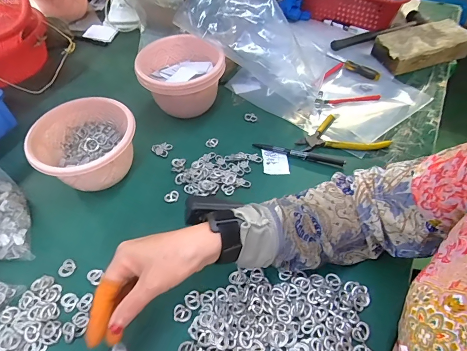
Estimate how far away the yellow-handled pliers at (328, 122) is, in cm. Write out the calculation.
Edge pixels: (295, 143), (392, 141)
Physical size parallel to the image plane ~ 16.6 cm
Size in the image = sqrt((392 - 295)**2 + (143 - 141)**2) = 97 px
Focal length ~ 320 px
Distance = focal length * physical size / size in the image = 320 * 16.6 / 97 = 54.8 cm
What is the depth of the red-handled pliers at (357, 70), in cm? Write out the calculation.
Edge pixels: (314, 102), (380, 95)
Physical size parallel to the image plane ~ 13.2 cm
Size in the image = sqrt((380 - 314)**2 + (102 - 95)**2) = 66 px
Distance = focal length * physical size / size in the image = 320 * 13.2 / 66 = 64.0 cm
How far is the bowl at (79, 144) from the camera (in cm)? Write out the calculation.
Edge pixels: (23, 143), (132, 143)
Physical size parallel to the image plane ~ 16.7 cm
Size in the image = 132 - 23 = 109 px
Distance = focal length * physical size / size in the image = 320 * 16.7 / 109 = 49.0 cm
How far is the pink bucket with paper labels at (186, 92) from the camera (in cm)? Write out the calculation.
Edge pixels: (134, 70), (224, 70)
Physical size parallel to the image plane ~ 16.5 cm
Size in the image = 224 - 134 = 90 px
Distance = focal length * physical size / size in the image = 320 * 16.5 / 90 = 58.7 cm
